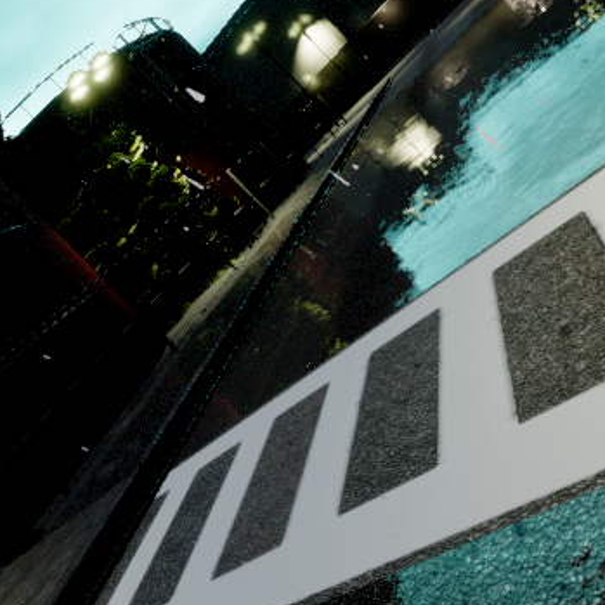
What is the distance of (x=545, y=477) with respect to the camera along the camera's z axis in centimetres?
293

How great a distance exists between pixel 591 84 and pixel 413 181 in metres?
3.60

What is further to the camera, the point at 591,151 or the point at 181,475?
the point at 181,475

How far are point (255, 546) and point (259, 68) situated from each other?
5952 cm

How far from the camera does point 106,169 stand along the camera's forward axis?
24.7 meters

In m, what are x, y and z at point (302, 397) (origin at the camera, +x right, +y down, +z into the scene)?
(-0.03, 0.95, 6.11)

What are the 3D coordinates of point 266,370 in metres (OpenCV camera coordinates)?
(-0.54, 0.89, 7.97)

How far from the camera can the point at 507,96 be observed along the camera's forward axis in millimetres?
9111

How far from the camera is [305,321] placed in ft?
27.1

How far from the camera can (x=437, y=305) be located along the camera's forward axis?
206 inches

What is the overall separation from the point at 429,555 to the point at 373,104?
104ft

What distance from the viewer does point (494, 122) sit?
8.46 metres

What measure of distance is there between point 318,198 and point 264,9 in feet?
149

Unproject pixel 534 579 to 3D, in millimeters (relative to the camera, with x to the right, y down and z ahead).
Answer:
(926, 1097, 2600)

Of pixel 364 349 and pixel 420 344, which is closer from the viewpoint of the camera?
pixel 420 344

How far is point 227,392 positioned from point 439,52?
23.5 metres

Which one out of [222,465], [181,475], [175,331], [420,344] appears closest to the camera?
[420,344]

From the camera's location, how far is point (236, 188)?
2941 cm

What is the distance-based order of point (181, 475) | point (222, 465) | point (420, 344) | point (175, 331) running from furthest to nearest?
point (175, 331) > point (181, 475) > point (222, 465) > point (420, 344)

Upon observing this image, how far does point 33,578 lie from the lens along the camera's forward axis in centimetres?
804

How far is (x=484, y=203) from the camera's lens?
6.23m

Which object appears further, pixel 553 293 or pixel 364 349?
pixel 364 349

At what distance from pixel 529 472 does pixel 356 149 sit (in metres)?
19.8
